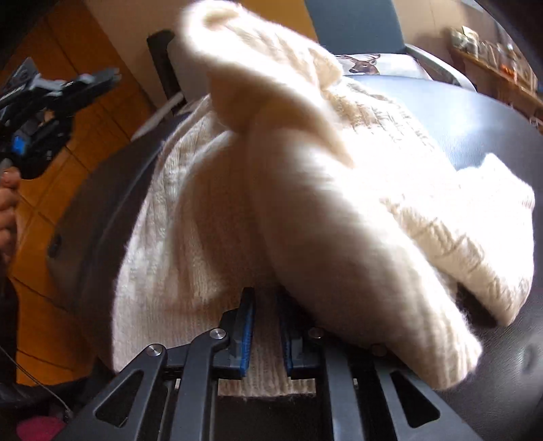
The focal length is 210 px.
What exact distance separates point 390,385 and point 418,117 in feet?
0.939

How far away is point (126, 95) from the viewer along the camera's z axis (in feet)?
3.210

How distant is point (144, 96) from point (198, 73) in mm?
696

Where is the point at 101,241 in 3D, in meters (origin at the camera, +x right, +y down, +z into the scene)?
(-0.299, 0.009, 0.294)

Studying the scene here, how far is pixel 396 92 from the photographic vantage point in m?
0.232

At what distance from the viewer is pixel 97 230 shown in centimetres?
33.0

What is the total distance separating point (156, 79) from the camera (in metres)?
1.052

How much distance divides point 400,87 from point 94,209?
738 mm

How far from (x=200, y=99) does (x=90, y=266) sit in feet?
2.992

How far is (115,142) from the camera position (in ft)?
3.308

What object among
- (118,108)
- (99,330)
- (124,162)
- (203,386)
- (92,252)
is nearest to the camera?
(203,386)

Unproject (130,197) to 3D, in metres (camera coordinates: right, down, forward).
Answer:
(-0.256, -0.074, 0.327)

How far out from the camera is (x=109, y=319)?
0.189 meters

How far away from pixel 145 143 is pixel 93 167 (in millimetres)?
782

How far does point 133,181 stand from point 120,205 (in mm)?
63

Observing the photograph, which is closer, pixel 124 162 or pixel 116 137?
pixel 124 162

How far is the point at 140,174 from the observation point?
36.6 cm

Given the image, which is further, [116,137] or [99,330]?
[116,137]

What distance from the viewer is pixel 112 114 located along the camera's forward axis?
92.6cm

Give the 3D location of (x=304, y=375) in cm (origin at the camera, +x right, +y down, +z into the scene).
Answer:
(1.4, 5.1, 6.4)

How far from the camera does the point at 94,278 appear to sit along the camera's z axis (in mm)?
248

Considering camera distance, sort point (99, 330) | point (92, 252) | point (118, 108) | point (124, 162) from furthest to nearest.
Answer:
point (118, 108) → point (124, 162) → point (92, 252) → point (99, 330)

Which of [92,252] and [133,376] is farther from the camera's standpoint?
[92,252]
